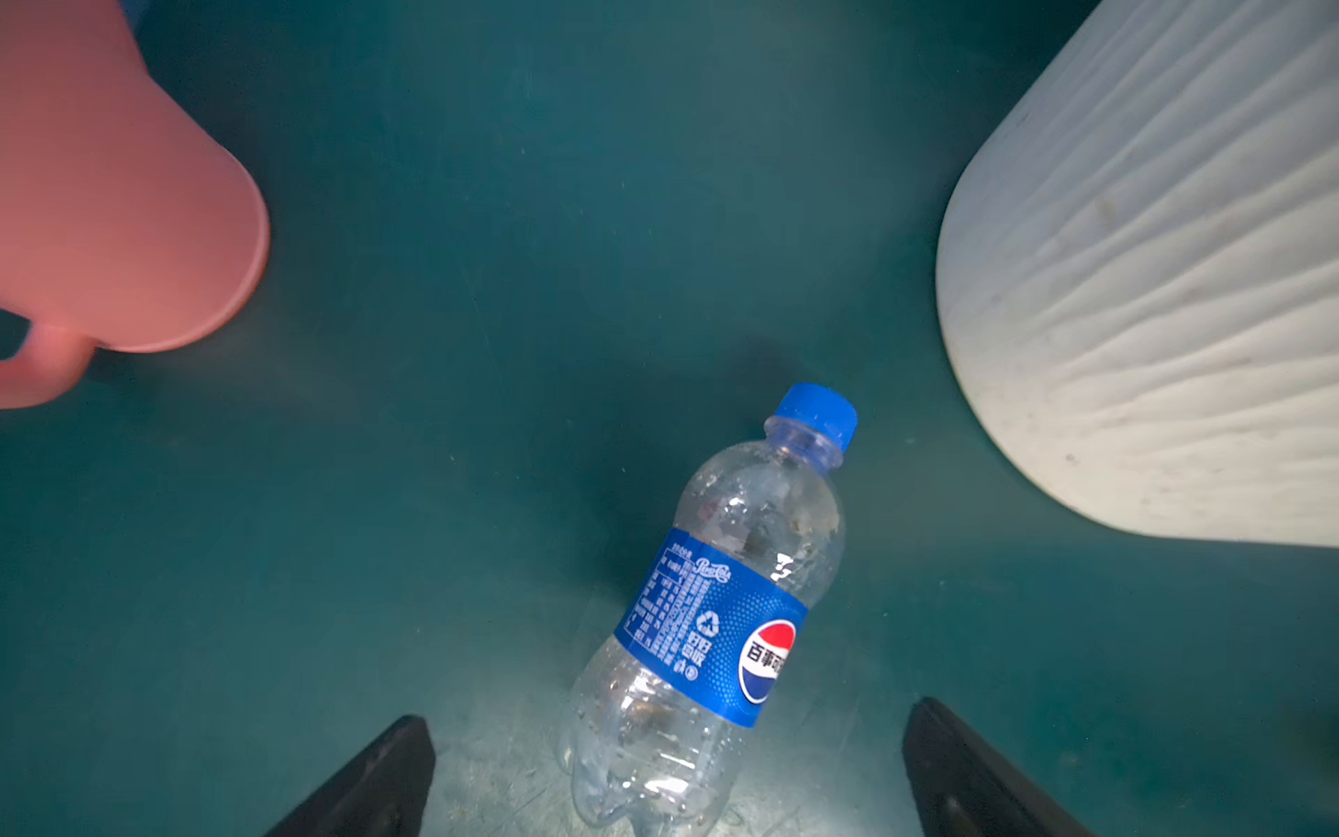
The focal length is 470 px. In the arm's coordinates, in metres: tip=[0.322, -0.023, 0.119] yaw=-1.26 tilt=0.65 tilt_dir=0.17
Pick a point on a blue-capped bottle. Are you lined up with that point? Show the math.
Blue-capped bottle: pixel (713, 615)
Going straight down, the gripper lands at: (636, 669)
Gap right in the picture ~ 0.024 m
Gap up in the picture ~ 0.015 m
Picture right, in the arm's axes = (cos(yaw), sin(yaw)) = (cos(-1.26), sin(-1.26)) = (0.306, -0.952)
Picture up, in the arm's axes = (-sin(yaw), cos(yaw)) = (0.952, 0.306)
Move = gap right * picture right + gap up * picture up = 0.024 * (0.306, -0.952) + 0.015 * (0.952, 0.306) = (0.022, -0.018) m
New position = tip + move = (0.322, -0.023) + (0.022, -0.018) = (0.344, -0.041) m
Distance to move = sqrt(0.022**2 + (-0.018)**2) = 0.028 m
Lined up (within 0.02 m)? 0.028 >= 0.02, so no
